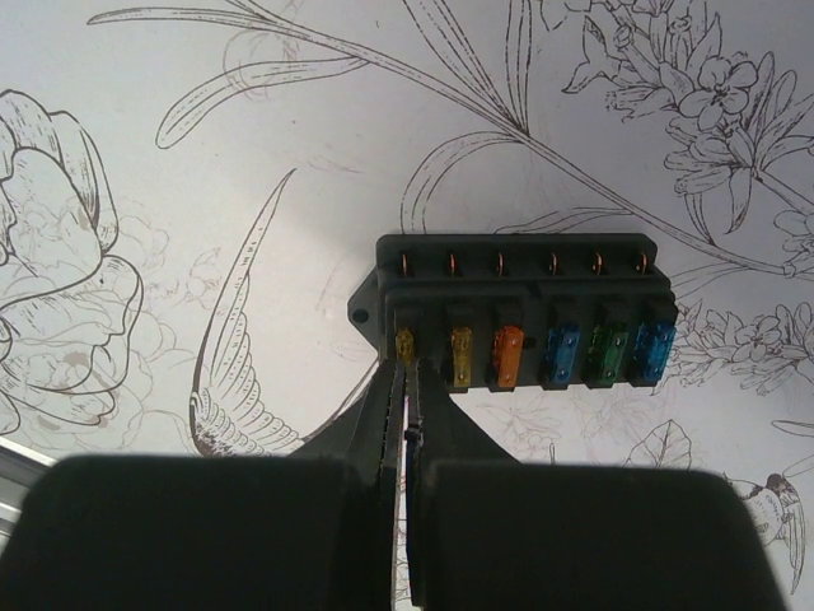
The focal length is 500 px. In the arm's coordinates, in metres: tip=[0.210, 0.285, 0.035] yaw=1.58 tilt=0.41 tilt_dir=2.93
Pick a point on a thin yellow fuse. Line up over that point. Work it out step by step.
Thin yellow fuse: pixel (462, 334)
Going straight down, the gripper lands at: (389, 342)
Error right in the image ≈ 0.020 m
Error up in the image ≈ 0.012 m
Image right, in the arm's axes = (cos(yaw), sin(yaw)) = (cos(1.58), sin(1.58)) = (-0.009, 1.000)
Image up, in the arm's axes = (-sin(yaw), cos(yaw)) = (-1.000, -0.009)
Move = error right · image right + error up · image up = 0.020 · (-0.009, 1.000) + 0.012 · (-1.000, -0.009) = (-0.012, 0.020) m
Target = tip + move = (0.210, 0.285) + (-0.012, 0.020) = (0.198, 0.305) m
Length of the move = √((-0.012)² + 0.020²) = 0.023 m
Already lined up (within 0.02 m)? 0.023 ≥ 0.02, so no
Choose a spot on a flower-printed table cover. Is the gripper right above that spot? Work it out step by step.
Flower-printed table cover: pixel (210, 159)
Going straight down, the gripper lands at: (389, 342)
Error right in the image ≈ -0.052 m
Error up in the image ≈ 0.055 m
Image right, in the arm's axes = (cos(yaw), sin(yaw)) = (cos(1.58), sin(1.58)) = (-0.009, 1.000)
Image up, in the arm's axes = (-sin(yaw), cos(yaw)) = (-1.000, -0.009)
Move = error right · image right + error up · image up = -0.052 · (-0.009, 1.000) + 0.055 · (-1.000, -0.009) = (-0.055, -0.052) m
Target = tip + move = (0.210, 0.285) + (-0.055, -0.052) = (0.155, 0.233) m
Length of the move = √((-0.055)² + (-0.052)²) = 0.076 m
Lined up (within 0.02 m)? 0.076 ≥ 0.02, so no
